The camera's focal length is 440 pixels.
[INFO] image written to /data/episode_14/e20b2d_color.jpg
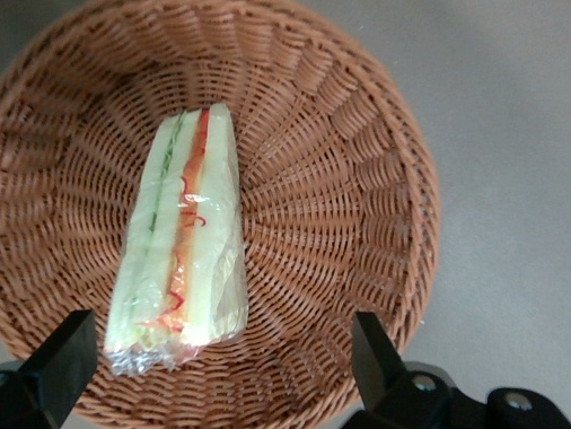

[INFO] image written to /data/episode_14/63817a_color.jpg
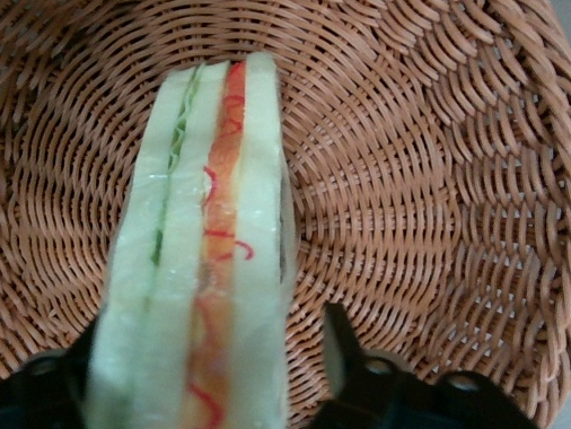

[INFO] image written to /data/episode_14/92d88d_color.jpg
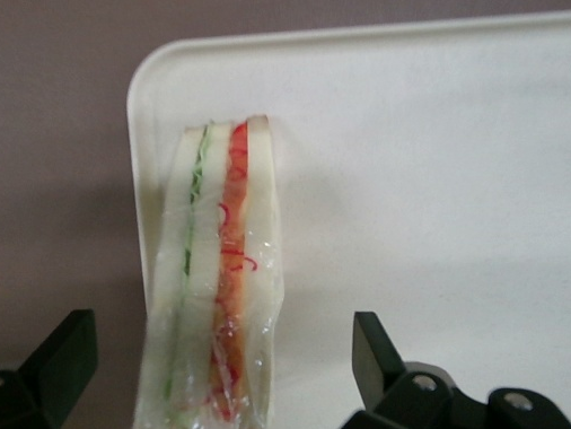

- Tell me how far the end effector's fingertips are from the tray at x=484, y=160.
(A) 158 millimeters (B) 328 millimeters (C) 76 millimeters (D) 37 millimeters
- (A) 158 millimeters
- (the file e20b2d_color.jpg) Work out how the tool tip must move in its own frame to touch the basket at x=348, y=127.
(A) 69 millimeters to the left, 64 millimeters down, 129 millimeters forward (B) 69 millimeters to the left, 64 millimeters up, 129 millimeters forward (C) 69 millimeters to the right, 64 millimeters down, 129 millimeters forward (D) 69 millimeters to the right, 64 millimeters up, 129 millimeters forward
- (D) 69 millimeters to the right, 64 millimeters up, 129 millimeters forward
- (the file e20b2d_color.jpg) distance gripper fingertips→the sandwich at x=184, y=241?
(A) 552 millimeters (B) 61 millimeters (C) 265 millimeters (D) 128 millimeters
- (B) 61 millimeters
